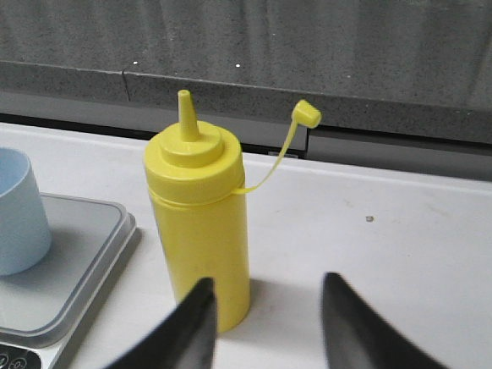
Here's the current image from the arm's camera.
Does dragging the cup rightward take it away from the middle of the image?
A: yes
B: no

B

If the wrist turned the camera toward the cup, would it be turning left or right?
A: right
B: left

B

